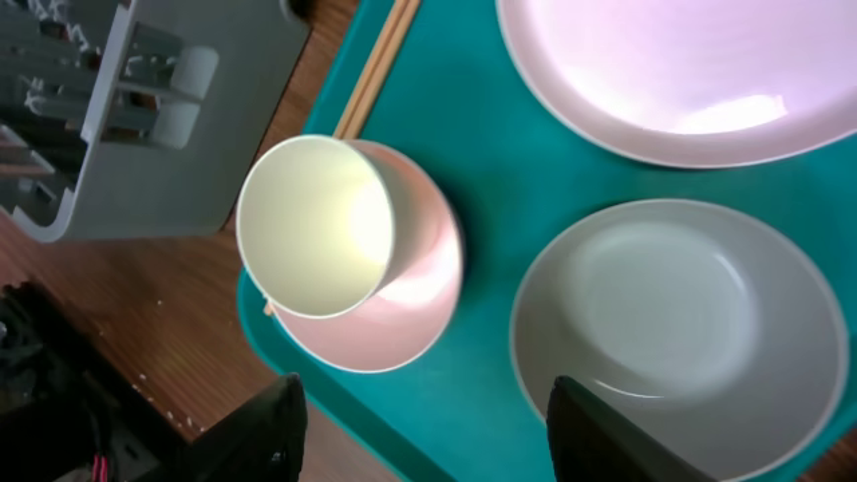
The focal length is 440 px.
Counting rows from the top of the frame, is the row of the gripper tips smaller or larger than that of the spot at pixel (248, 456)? smaller
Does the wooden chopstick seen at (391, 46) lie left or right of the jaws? left
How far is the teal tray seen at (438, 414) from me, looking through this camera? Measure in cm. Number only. 26.8
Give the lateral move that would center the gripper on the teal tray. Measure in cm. 0.8 to the right
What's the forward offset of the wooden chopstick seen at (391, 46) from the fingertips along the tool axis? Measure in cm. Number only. 19.9
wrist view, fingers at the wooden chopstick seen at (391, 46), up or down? up
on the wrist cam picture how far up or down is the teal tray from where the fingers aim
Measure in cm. 13.9 down
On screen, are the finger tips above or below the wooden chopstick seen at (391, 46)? below
